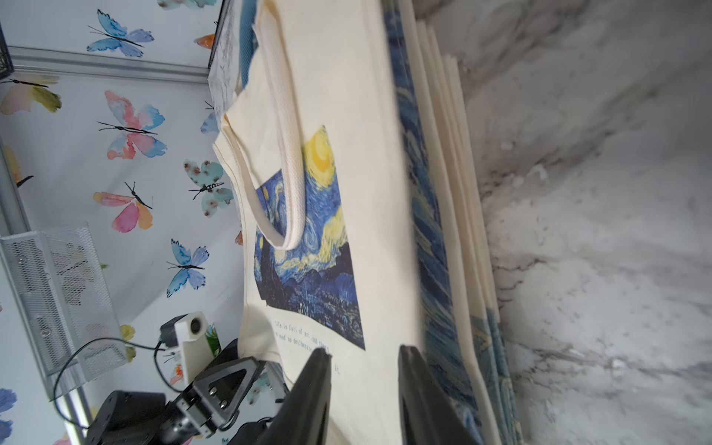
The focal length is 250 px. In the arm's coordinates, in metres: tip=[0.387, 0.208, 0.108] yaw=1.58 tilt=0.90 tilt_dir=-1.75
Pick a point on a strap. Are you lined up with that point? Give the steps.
Strap: pixel (265, 23)
Going straight down, the gripper lands at: (485, 275)
Gap right in the picture ~ -0.115 m
Gap up in the picture ~ 0.136 m
Picture right, in the arm's axes = (cos(yaw), sin(yaw)) = (cos(1.58), sin(1.58)) = (-0.009, 1.000)
Picture up, in the arm's axes = (-sin(yaw), cos(yaw)) = (-1.000, -0.009)
Move = gap right * picture right + gap up * picture up = -0.115 * (-0.009, 1.000) + 0.136 * (-1.000, -0.009) = (-0.135, -0.116) m
Goal = tip + move = (0.387, 0.208) + (-0.135, -0.116) = (0.252, 0.092) m
Length of the move = sqrt((-0.135)**2 + (-0.116)**2) = 0.178 m
Lined up (within 0.02 m)? 0.178 >= 0.02, so no
